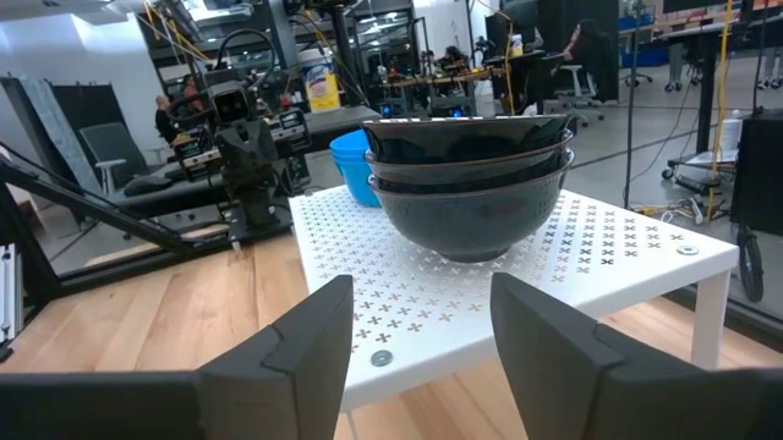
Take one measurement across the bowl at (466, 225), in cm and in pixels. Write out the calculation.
Physical span ≈ 8.8 cm
Opposite edges: (393, 224), (556, 203)
Apparent span = √((556 − 393)² + (224 − 203)²) = 164 px
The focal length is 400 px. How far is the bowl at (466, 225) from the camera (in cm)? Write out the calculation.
Distance from the camera = focal length × physical span ÷ apparent span = 400 × 8.8 ÷ 164 = 21.5 cm
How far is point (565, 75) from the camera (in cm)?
380.8
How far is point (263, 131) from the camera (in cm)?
55.4
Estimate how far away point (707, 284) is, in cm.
21.8
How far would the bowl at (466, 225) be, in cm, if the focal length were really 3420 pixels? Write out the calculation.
Distance from the camera = focal length × physical span ÷ apparent span = 3420 × 8.8 ÷ 164 = 183.5 cm
